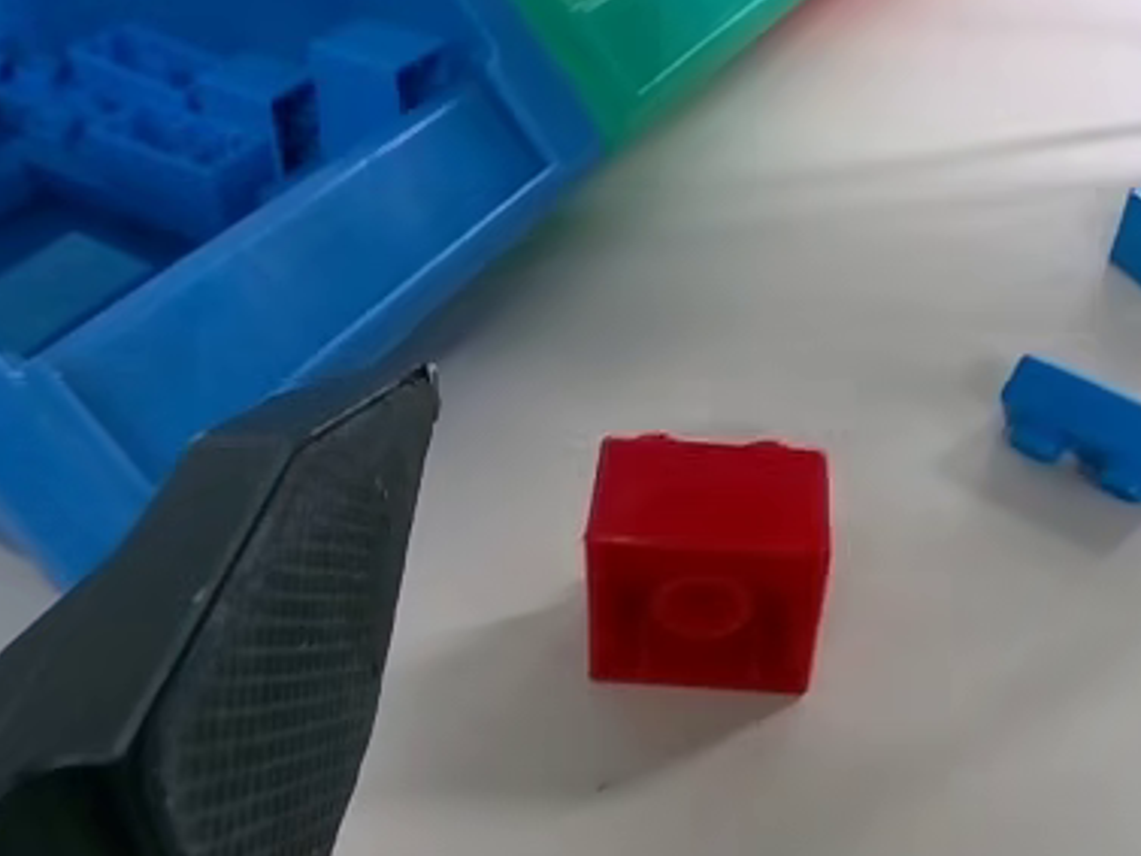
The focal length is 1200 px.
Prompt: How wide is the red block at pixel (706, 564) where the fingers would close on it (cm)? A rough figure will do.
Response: I'd estimate 3 cm.

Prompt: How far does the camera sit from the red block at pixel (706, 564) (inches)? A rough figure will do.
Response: About 6 in.

